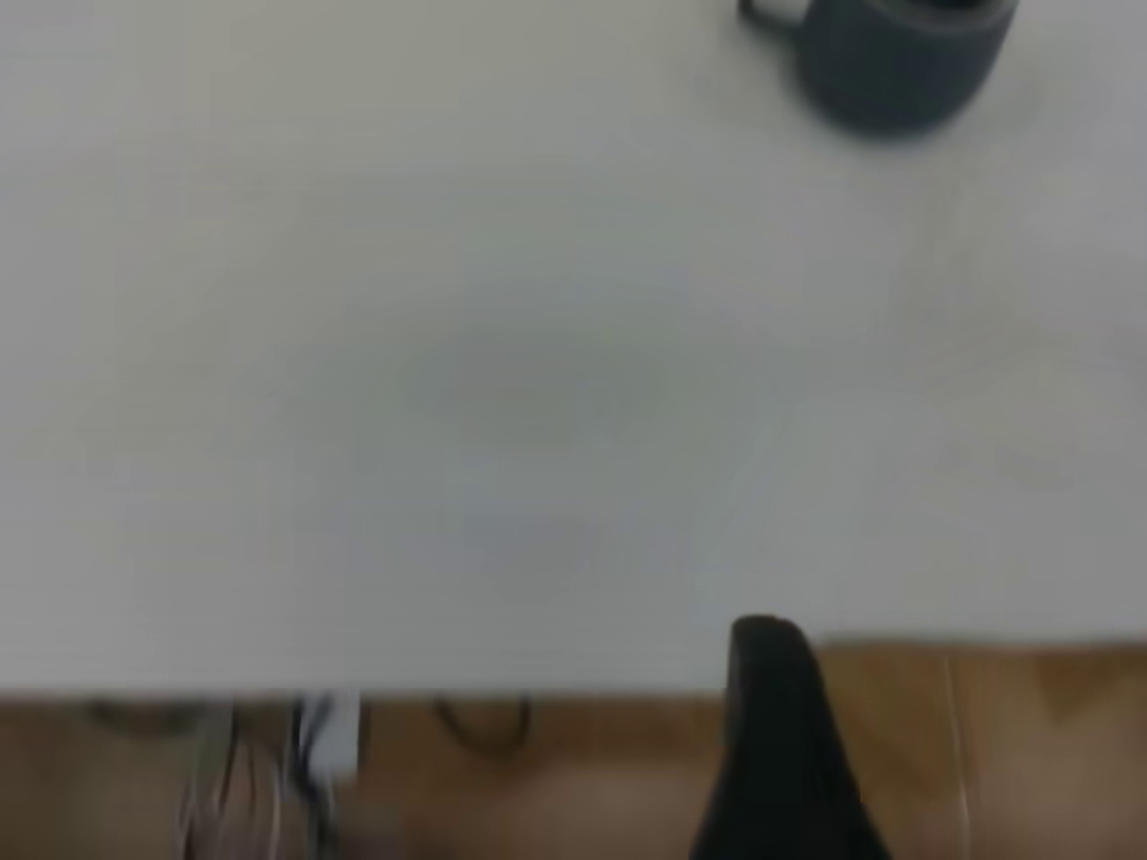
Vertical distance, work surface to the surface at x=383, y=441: 0.0 centimetres.
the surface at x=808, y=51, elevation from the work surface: 2.2 centimetres.
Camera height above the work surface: 45.3 centimetres.
